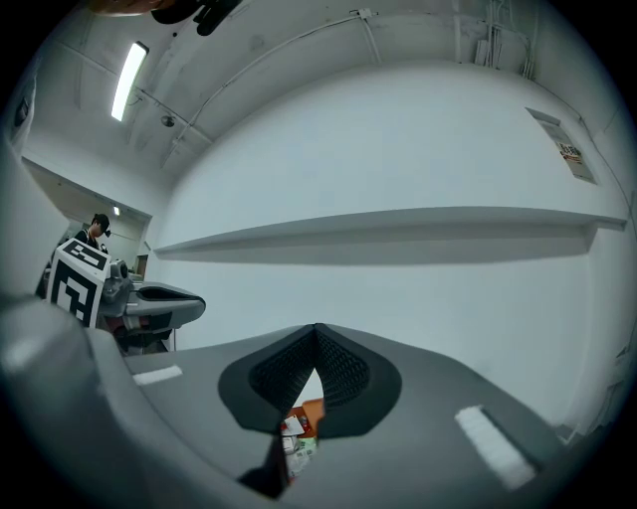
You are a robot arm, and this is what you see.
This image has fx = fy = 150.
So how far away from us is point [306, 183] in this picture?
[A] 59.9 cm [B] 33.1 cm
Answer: A
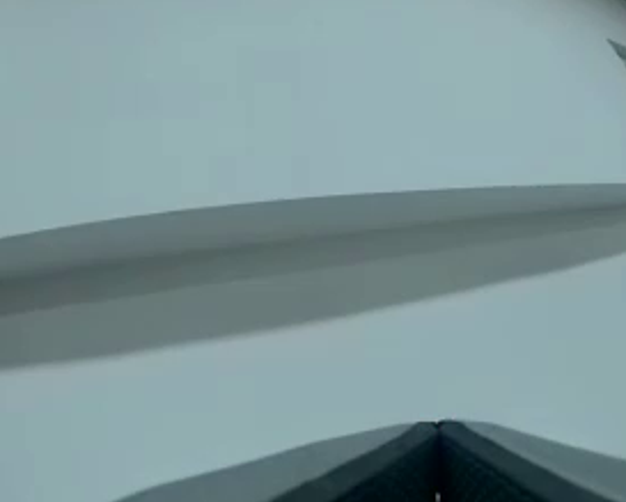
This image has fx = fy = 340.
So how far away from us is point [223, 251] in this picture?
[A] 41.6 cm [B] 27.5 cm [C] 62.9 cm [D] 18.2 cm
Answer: C
